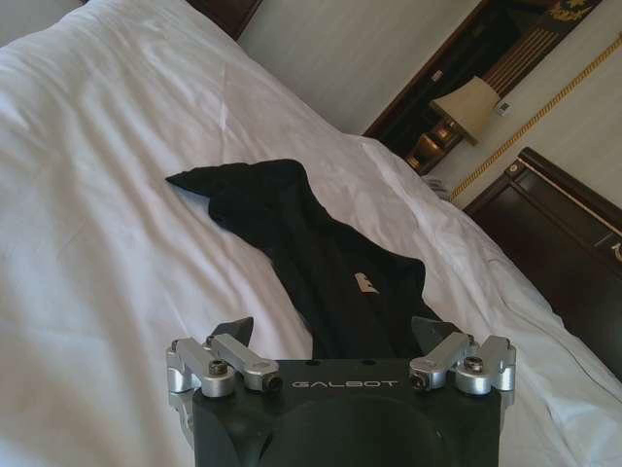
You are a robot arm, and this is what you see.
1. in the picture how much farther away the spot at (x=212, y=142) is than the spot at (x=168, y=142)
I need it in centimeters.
around 8 centimeters
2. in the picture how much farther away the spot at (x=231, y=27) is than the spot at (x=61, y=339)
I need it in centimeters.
around 244 centimeters
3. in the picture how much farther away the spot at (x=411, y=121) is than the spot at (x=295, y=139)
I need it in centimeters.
around 274 centimeters
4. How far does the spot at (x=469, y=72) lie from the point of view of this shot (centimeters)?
around 347 centimeters
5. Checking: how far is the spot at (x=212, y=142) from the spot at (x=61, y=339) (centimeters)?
around 43 centimeters
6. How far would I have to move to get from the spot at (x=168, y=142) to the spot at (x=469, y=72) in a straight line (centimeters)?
around 363 centimeters
